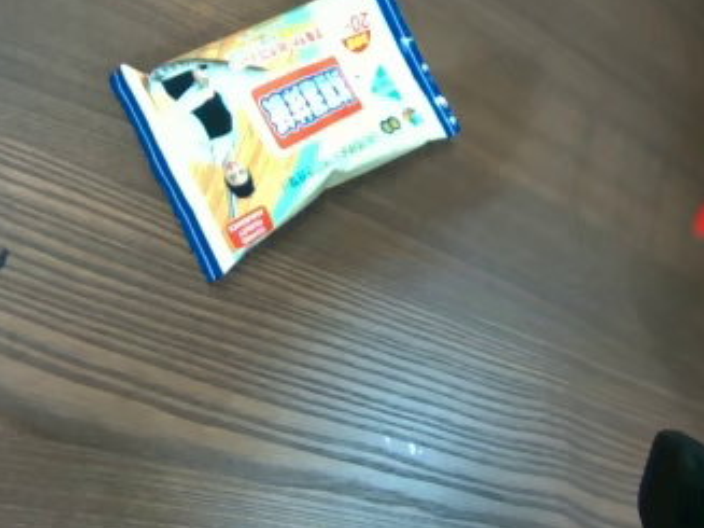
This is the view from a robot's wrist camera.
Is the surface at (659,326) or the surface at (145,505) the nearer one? The surface at (145,505)
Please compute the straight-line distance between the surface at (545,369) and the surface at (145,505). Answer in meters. ~0.330 metres
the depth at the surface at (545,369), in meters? ~0.577 metres
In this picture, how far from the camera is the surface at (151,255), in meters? ~0.410 metres
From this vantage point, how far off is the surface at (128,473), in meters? ~0.392 metres
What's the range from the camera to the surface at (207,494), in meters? ~0.417 metres
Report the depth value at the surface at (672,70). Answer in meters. ~0.721 metres
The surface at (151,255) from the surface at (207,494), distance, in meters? ~0.146 metres
